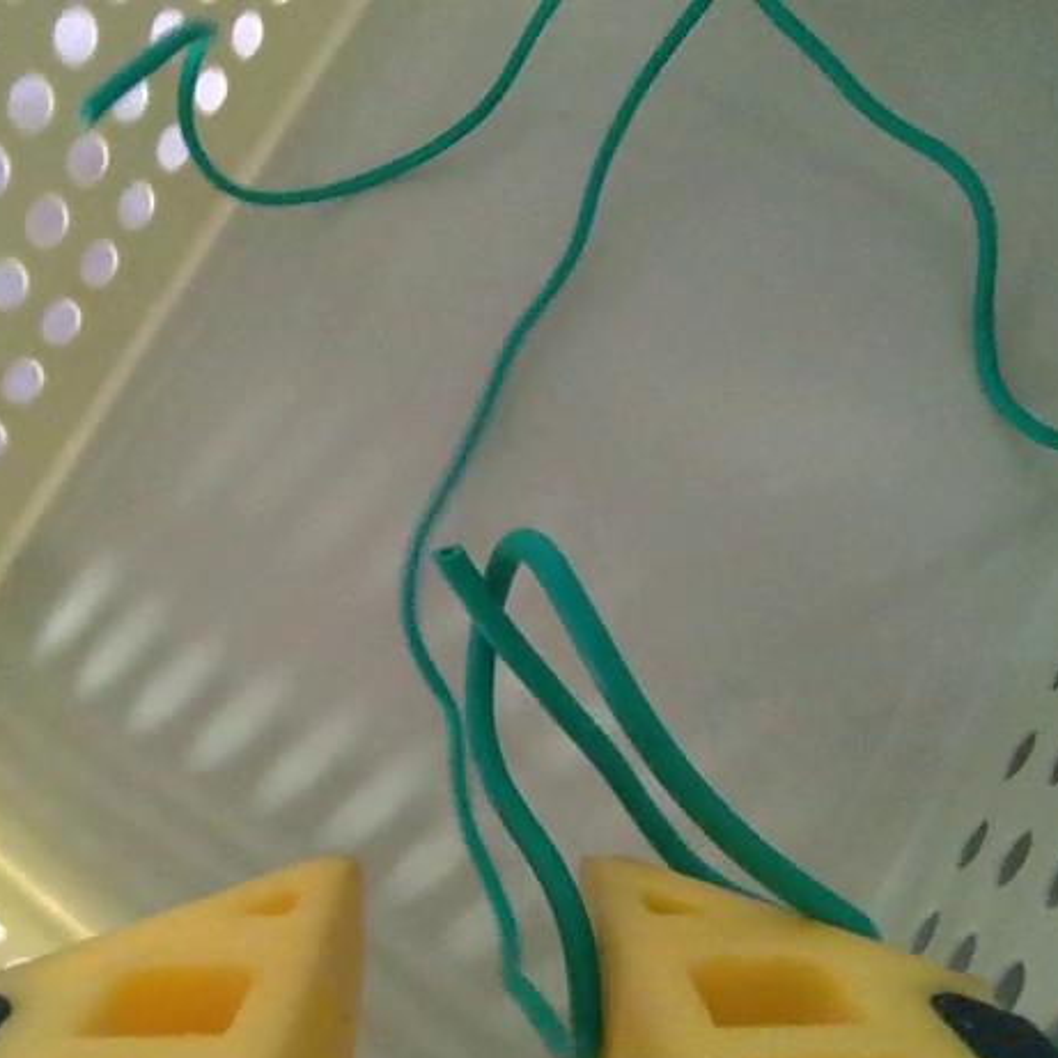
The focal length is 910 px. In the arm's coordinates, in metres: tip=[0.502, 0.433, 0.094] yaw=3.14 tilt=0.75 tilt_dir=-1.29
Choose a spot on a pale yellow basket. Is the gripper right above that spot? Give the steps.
Pale yellow basket: pixel (90, 434)
Where the gripper would land: (572, 860)
Gap right in the picture ≈ -0.104 m
Gap up in the picture ≈ 0.091 m
Picture right, in the arm's axes = (cos(yaw), sin(yaw)) = (cos(3.14), sin(3.14)) = (-1.000, 0.002)
Picture up, in the arm's axes = (-sin(yaw), cos(yaw)) = (-0.002, -1.000)
Move = gap right × picture right + gap up × picture up = -0.104 × (-1.000, 0.002) + 0.091 × (-0.002, -1.000) = (0.104, -0.091) m
Goal = tip + move = (0.502, 0.433) + (0.104, -0.091) = (0.606, 0.342) m
Length of the move = √(0.104² + (-0.091)²) = 0.138 m
Lined up (within 0.02 m)? 0.138 ≥ 0.02, so no
